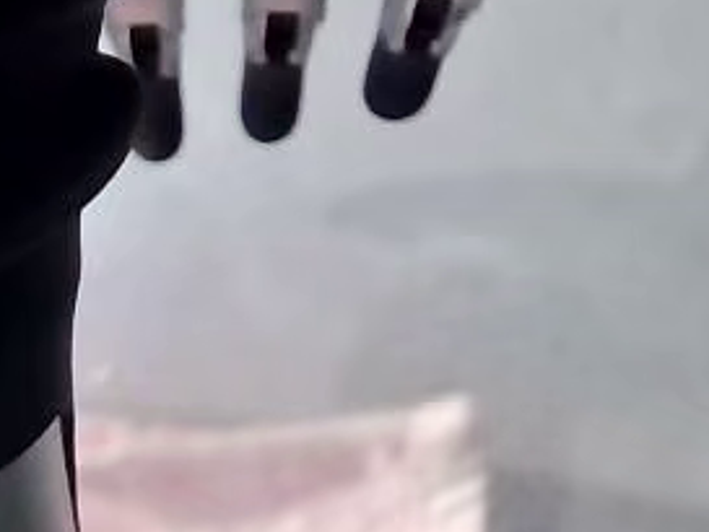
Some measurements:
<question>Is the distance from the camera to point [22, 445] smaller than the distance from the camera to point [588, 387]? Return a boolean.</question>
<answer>true</answer>
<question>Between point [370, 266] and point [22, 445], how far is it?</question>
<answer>It comes to 240 millimetres.</answer>
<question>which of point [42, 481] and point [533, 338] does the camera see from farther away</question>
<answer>It's point [533, 338].</answer>
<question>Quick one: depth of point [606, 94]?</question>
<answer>Its depth is about 336 millimetres.</answer>
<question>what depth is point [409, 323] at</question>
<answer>Point [409, 323] sits about 315 millimetres away.</answer>
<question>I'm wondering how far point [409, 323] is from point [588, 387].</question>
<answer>Best guess: 85 millimetres.</answer>
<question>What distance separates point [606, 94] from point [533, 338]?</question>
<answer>About 102 millimetres.</answer>
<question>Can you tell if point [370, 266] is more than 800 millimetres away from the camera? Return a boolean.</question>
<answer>false</answer>
